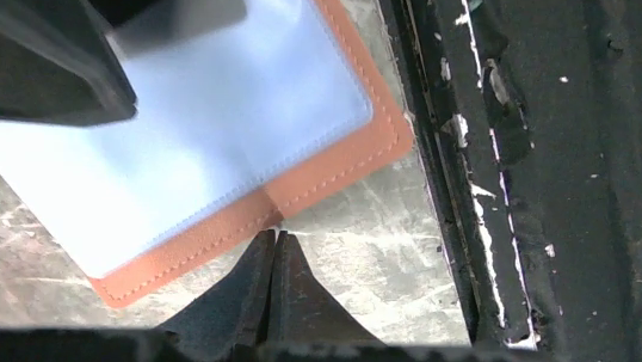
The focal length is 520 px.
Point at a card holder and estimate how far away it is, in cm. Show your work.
Pixel: (269, 121)
Opposite edges: (15, 189), (343, 8)
Apparent size = sqrt((343 - 15)**2 + (189 - 8)**2) = 375 px
Physical size ~ 11.0 cm
Distance from the camera = focal length * physical size / apparent size = 520 * 11.0 / 375 = 15.3 cm
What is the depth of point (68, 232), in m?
0.158
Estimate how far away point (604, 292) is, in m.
0.167
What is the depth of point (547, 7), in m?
0.135
